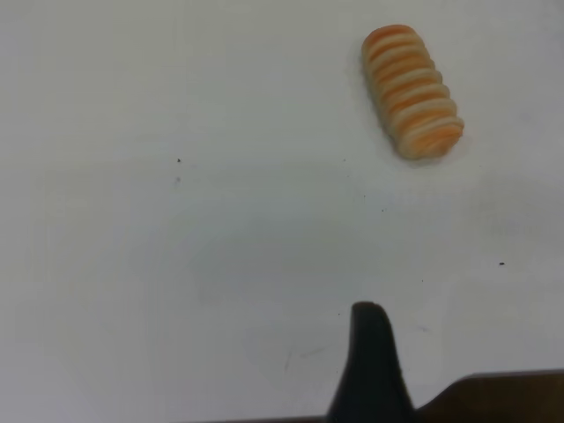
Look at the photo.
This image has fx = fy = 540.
Operator: What is the depth value of the bare desk at x=177, y=265?
A) 460 mm B) 2377 mm C) 1375 mm D) 796 mm
Robot: A)
Operator: I need the width of the long bread at x=413, y=92.
A) 8 mm B) 33 mm C) 17 mm D) 66 mm
Robot: D)
Operator: What depth does the camera see the long bread at x=413, y=92 at?
A) 491 mm B) 291 mm
Robot: A)
